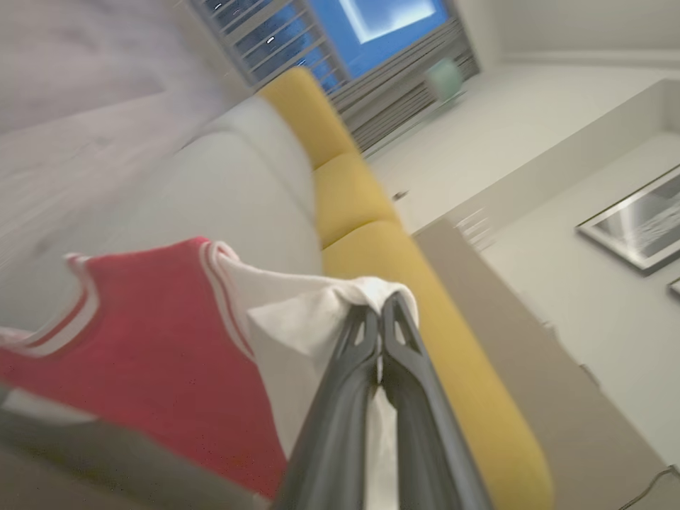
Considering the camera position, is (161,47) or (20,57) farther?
(161,47)

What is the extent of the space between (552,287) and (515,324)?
433 millimetres

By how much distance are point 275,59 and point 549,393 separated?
295.0 cm

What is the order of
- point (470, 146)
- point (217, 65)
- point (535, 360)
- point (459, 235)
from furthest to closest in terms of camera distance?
point (217, 65) → point (470, 146) → point (459, 235) → point (535, 360)

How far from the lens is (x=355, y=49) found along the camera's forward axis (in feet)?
9.266

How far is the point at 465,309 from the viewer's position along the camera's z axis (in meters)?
1.231

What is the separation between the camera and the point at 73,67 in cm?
125.8

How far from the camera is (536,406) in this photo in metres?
0.856

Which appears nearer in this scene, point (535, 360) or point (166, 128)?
point (535, 360)

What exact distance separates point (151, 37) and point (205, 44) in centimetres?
67.1

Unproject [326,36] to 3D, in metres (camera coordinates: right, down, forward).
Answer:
(-0.111, -1.774, 2.762)

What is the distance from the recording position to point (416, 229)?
1.786 metres

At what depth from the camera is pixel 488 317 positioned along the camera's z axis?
1153 mm

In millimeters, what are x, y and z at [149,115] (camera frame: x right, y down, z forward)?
(-835, -616, 1572)

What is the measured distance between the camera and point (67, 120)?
43.10 inches

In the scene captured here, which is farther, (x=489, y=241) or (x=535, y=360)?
(x=489, y=241)

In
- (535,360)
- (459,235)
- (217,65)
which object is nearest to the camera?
(535,360)

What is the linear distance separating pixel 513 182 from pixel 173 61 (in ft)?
7.145

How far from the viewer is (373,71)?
2865 millimetres

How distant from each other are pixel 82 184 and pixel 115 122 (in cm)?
43.0

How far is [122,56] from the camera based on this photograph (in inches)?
65.01

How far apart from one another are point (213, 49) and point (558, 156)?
259.8 centimetres

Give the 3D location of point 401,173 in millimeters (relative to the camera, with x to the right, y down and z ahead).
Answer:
(436, -582, 2448)
